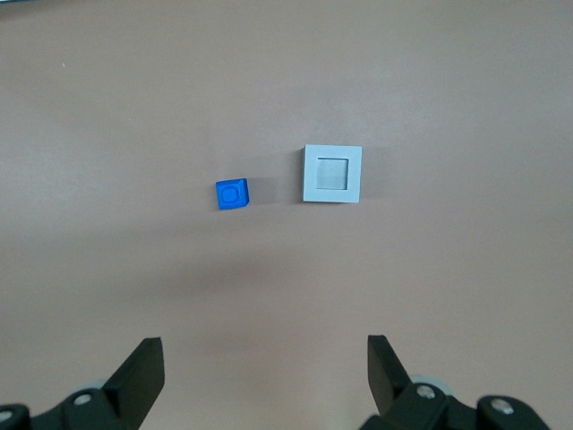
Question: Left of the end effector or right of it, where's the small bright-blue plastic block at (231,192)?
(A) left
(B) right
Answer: (A) left

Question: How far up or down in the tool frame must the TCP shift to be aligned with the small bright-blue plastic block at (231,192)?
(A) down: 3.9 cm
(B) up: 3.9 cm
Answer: (B) up: 3.9 cm

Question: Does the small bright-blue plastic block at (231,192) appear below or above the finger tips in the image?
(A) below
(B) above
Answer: (B) above

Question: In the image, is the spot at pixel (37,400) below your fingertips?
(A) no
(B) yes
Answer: (B) yes

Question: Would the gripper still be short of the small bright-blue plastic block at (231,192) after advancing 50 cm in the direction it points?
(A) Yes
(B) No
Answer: (B) No

